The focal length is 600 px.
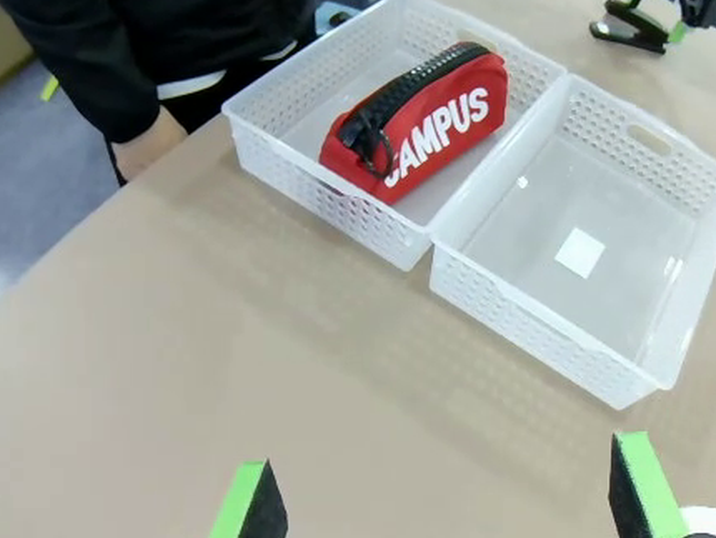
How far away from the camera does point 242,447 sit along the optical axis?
0.42m

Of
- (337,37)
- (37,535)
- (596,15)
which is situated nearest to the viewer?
(37,535)

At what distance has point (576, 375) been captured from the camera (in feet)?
1.51

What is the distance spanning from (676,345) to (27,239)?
5.535 ft

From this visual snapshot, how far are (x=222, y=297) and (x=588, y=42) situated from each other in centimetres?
61.2

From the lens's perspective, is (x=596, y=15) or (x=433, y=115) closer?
(x=433, y=115)

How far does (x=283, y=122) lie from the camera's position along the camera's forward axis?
1.900 ft

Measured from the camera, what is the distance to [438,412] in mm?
448

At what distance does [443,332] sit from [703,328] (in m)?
0.26

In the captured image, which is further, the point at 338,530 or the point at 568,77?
the point at 568,77

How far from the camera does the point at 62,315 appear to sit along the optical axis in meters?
0.46

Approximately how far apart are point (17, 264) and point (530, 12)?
1.47 m

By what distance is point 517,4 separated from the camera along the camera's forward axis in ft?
2.60

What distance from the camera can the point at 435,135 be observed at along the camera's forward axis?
55.4cm

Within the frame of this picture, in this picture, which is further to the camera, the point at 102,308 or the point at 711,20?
the point at 711,20

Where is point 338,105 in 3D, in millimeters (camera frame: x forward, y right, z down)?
(622, -21, -172)

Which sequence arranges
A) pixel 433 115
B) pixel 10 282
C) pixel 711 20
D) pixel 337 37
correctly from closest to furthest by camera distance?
pixel 433 115 → pixel 337 37 → pixel 711 20 → pixel 10 282

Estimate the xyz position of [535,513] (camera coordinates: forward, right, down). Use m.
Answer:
(0.408, 0.129, 0.181)

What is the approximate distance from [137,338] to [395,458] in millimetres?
222

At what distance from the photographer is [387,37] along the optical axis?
0.65 m

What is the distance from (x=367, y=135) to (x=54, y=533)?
0.39 m

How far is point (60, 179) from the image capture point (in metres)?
1.71

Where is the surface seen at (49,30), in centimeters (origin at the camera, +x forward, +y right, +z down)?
(50.1, -30.0, -23.0)
